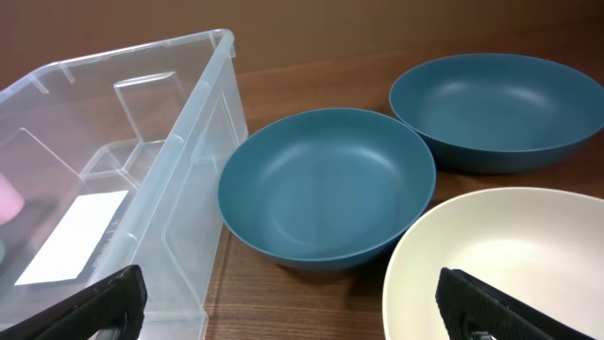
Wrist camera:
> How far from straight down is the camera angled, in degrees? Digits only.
49
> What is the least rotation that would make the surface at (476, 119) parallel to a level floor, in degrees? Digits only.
2
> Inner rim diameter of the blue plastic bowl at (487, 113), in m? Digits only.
0.191
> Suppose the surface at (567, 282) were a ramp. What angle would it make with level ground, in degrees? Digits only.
4
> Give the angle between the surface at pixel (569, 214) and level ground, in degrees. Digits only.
68
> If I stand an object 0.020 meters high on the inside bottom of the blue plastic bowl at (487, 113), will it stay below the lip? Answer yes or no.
yes
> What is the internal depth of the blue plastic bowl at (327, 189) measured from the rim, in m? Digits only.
0.050
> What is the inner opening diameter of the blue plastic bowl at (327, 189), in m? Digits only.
0.188
